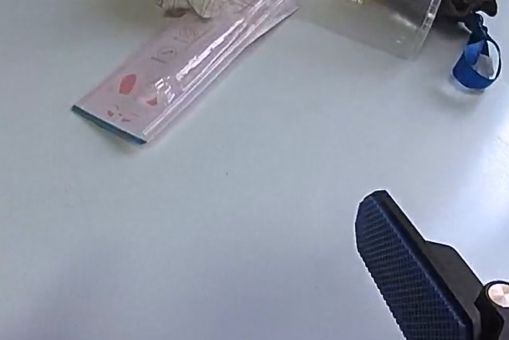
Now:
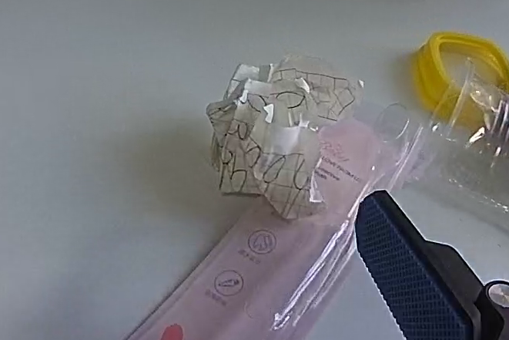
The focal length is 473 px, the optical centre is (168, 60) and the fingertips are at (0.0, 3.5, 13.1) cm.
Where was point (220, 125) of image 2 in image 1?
out of view
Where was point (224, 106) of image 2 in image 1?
out of view
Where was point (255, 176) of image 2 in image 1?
out of view
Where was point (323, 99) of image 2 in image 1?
out of view
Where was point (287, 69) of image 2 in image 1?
out of view
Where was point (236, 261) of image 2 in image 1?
[171, 42]
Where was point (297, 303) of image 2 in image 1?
[215, 58]
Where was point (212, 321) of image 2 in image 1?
[156, 71]
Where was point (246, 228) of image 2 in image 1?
[178, 26]
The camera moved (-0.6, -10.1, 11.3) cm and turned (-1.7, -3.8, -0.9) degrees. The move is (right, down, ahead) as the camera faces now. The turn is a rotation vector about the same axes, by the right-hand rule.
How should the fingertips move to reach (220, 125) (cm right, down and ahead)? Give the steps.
Same point in image 1: out of view, so can't triangulate
Depth ≈ 19.8 cm
Right of the camera = (x − centre x) × depth ÷ focal length = (220 − 168) × 19.8 ÷ 473 = 2.2 cm
Down from the camera = (y − centre y) × depth ÷ focal length = (125 − 60) × 19.8 ÷ 473 = 2.7 cm
Offset = (right, down, depth) − fingertips = (2.2, 2.7, 19.8) − (0.0, 3.5, 13.1) = (2.2, -0.8, 6.7) cm
Would the fingertips close on that exact spot? no
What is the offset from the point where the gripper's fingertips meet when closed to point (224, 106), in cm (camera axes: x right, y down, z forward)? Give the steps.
Same point in image 1: out of view, so can't triangulate
Depth ≈ 19.7 cm
Right of the camera = (x − centre x) × depth ÷ focal length = (224 − 168) × 19.7 ÷ 473 = 2.3 cm
Down from the camera = (y − centre y) × depth ÷ focal length = (106 − 60) × 19.7 ÷ 473 = 1.9 cm
Offset = (right, down, depth) − fingertips = (2.3, 1.9, 19.7) − (0.0, 3.5, 13.1) = (2.3, -1.6, 6.6) cm
Would the fingertips close on that exact spot? no
